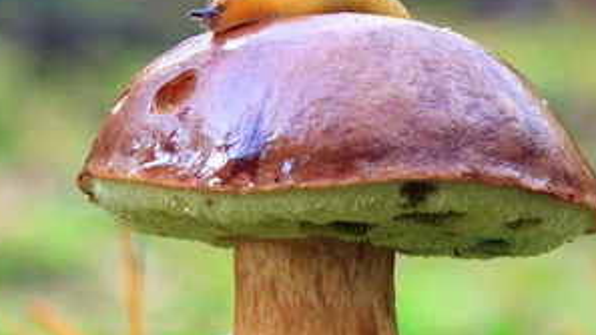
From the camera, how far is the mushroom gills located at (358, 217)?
~0.240 meters.
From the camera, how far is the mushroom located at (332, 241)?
~0.255 meters.
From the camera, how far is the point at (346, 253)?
~0.257 meters.
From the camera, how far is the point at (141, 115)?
~0.240 meters.
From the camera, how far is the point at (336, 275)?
~0.256 meters.
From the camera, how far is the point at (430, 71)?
~0.230 meters.
